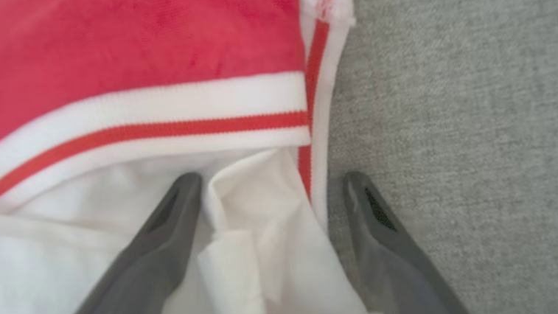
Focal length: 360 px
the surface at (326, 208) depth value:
96 mm
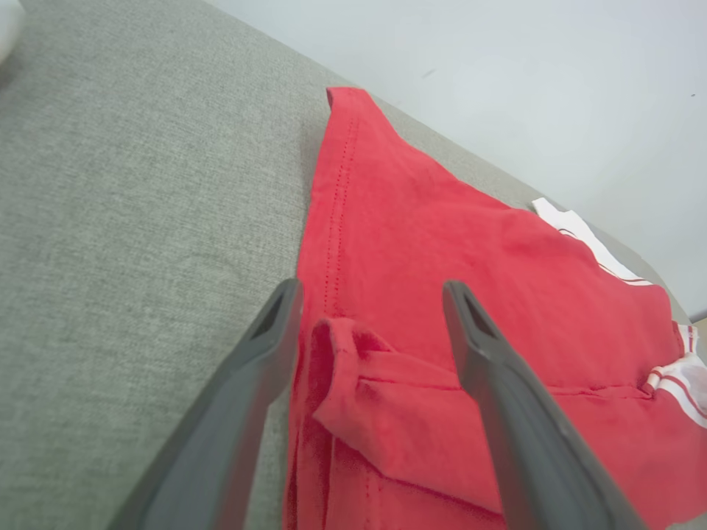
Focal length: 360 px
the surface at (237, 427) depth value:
65 mm
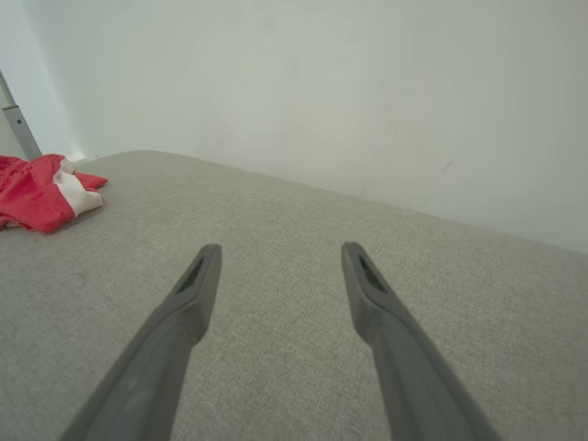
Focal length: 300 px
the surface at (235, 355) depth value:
172 mm
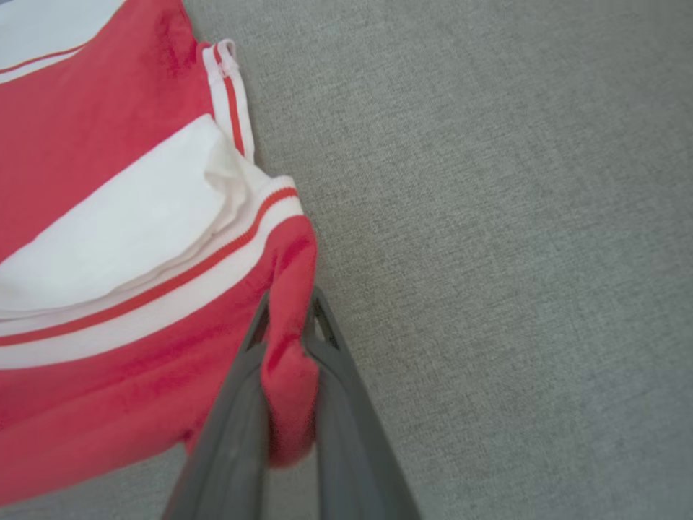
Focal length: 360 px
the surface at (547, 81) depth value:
160 mm
